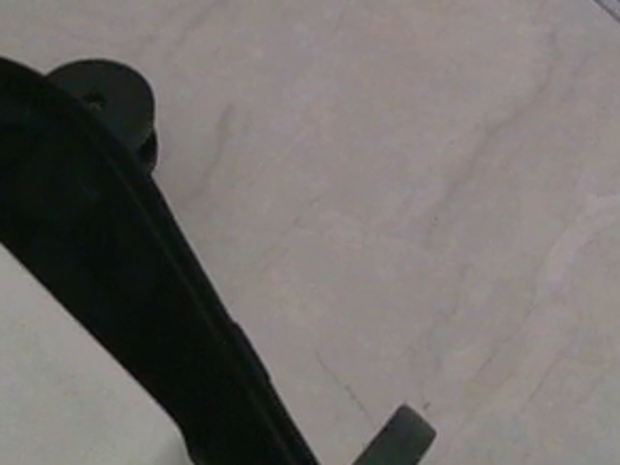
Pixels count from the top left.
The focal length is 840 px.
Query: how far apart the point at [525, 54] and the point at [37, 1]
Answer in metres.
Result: Approximately 0.283 m
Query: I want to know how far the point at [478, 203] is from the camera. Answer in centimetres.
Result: Approximately 44.9 cm
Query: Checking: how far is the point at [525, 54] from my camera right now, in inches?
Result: Approximately 19.4 in
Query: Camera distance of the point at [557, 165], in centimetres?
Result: Approximately 46.6 cm
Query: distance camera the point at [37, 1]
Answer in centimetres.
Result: Approximately 45.7 cm
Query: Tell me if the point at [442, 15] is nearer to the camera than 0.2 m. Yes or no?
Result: No
